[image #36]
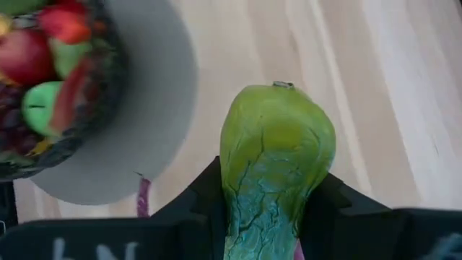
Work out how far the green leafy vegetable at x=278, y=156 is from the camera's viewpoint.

Approximately 7.1 cm.

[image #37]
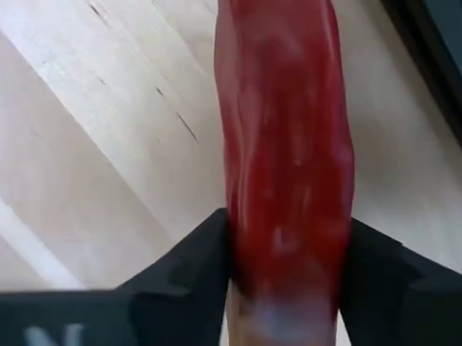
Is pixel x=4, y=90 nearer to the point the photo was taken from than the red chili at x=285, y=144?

No

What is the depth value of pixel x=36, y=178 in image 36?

Pixel x=36, y=178 in image 36 sits about 39.1 cm away.

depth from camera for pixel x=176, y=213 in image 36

The camera is 5.7 cm from pixel x=176, y=213 in image 36.

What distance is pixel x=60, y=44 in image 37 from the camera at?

Close to 9.1 cm.

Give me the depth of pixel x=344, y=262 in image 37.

I'd estimate 8.0 cm.

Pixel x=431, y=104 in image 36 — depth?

I'd say 26.6 cm.

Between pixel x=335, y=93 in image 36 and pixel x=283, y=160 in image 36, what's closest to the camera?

Pixel x=283, y=160 in image 36 is the nearer one.

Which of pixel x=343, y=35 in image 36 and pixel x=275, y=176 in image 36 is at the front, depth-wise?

Pixel x=275, y=176 in image 36 sits closer.

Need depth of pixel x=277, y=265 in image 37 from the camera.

It's about 7.8 cm away.

